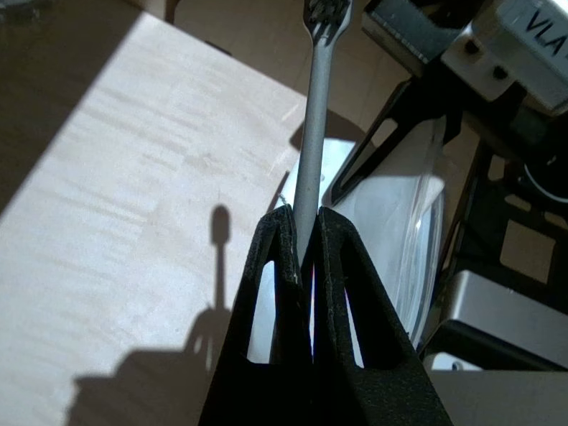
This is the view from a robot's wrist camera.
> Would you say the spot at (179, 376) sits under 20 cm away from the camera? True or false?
false
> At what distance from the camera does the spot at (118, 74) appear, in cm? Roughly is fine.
It's 32 cm away.
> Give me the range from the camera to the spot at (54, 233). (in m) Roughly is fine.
0.28 m or so.
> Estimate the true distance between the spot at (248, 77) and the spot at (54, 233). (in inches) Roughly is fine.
The distance is about 7 in.
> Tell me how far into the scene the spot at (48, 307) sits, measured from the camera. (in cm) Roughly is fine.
I'd say 26 cm.
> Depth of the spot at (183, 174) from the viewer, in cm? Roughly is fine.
That's 31 cm.
